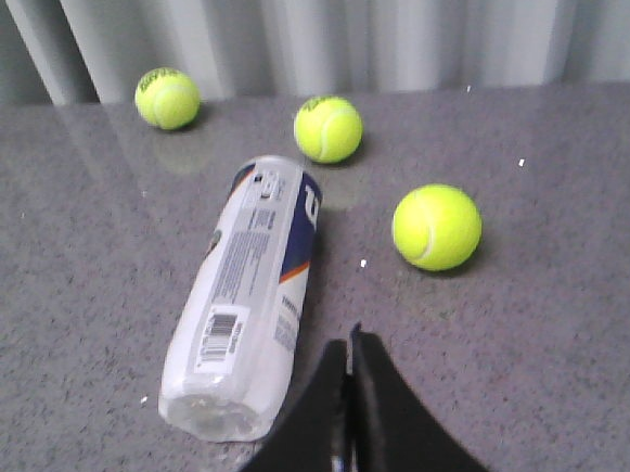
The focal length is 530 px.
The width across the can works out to 69 mm.
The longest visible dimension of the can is 213 mm.
